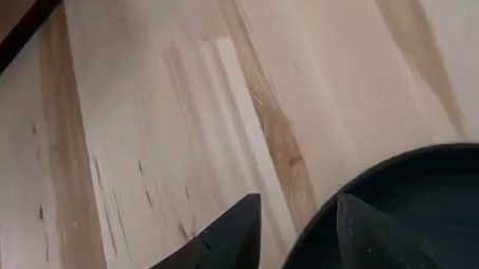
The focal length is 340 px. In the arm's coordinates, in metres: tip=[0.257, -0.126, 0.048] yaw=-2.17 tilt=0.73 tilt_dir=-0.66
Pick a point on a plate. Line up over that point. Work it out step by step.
Plate: at (461, 220)
Going straight down, the gripper lands at: (287, 236)
Error right in the picture ≈ 0.088 m
Error up in the picture ≈ 0.007 m
Picture right, in the arm's axes = (cos(yaw), sin(yaw)) = (cos(-2.17), sin(-2.17)) = (-0.564, -0.826)
Picture up, in the arm's axes = (-sin(yaw), cos(yaw)) = (0.826, -0.564)
Move = error right × picture right + error up × picture up = 0.088 × (-0.564, -0.826) + 0.007 × (0.826, -0.564) = (-0.044, -0.077) m
New position = tip + move = (0.257, -0.126) + (-0.044, -0.077) = (0.213, -0.203) m
Length of the move = √((-0.044)² + (-0.077)²) = 0.089 m
Lined up to begin with (within 0.02 m)? 0.089 ≥ 0.02, so no
